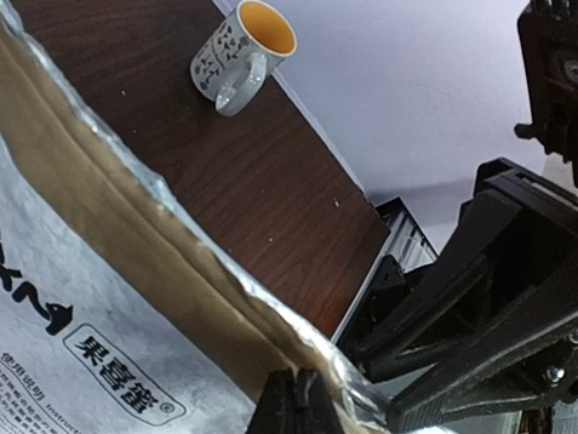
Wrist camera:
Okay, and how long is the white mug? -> 139 mm.
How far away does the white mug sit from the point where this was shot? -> 438 mm.
